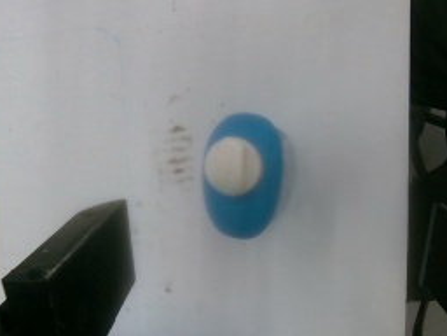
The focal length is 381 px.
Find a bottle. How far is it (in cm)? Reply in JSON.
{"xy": [245, 176], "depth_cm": 21.3}
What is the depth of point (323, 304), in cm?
40.6
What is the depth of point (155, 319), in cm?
44.3
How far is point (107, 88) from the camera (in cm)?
42.7
